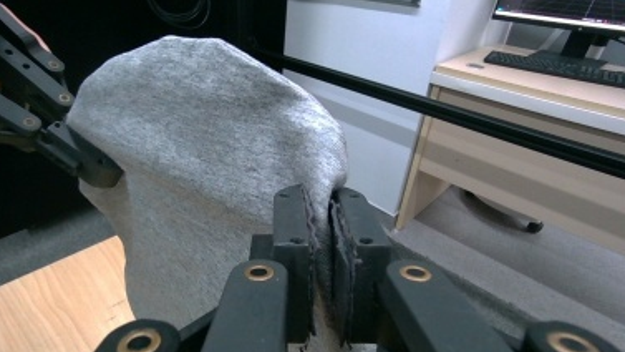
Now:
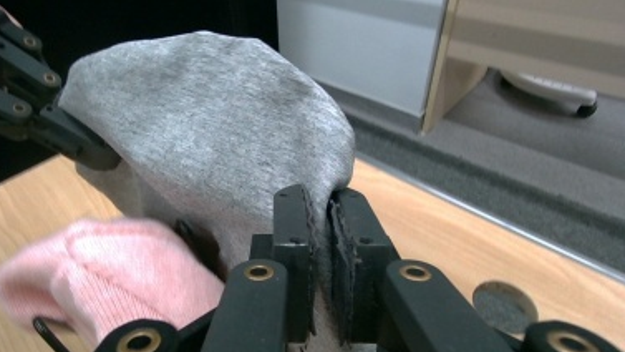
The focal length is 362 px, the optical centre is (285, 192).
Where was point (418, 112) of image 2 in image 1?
[393, 212]
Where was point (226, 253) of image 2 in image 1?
out of view
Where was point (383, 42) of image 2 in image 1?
[367, 150]
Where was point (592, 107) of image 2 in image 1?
[539, 225]
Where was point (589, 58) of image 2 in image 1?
[530, 192]
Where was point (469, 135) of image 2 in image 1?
[436, 237]
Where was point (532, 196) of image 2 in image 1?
[487, 301]
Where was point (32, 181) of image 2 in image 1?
[74, 265]
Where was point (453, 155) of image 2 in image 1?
[421, 254]
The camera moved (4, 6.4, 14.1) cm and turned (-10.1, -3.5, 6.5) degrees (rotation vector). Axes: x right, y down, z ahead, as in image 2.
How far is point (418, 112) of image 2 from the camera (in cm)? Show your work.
Same point in image 1: (393, 212)
Lens distortion: small
Corrected for the turn = (393, 212) rotated by (10.1, 3.5, -6.5) degrees = (417, 134)
Disparity in y = 134 - 112 = 22 px
Pixels from centre = 134 - 192 = -58 px
Depth = (focal length × move down - pixels from centre × move ahead) / disparity = (362 × 6.4 - (-58) × 14.1) / 22 = (2316.8 - (-817.8)) / 22 = 3134.6 / 22 = 142.5 cm
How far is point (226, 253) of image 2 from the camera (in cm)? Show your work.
Same point in image 1: out of view, so can't triangulate
Estimated depth ≈ 16.1 cm
